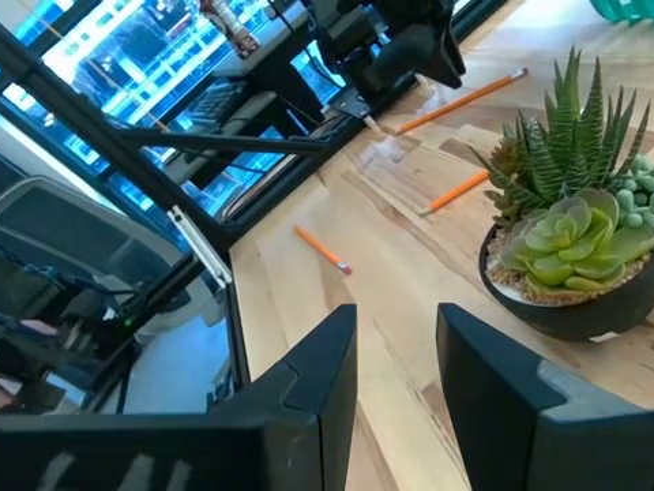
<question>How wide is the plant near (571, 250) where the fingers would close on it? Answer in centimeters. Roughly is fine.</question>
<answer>Roughly 6 cm</answer>
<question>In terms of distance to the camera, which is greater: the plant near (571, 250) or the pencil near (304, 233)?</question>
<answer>The pencil</answer>
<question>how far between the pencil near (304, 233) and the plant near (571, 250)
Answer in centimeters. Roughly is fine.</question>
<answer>Roughly 41 cm</answer>
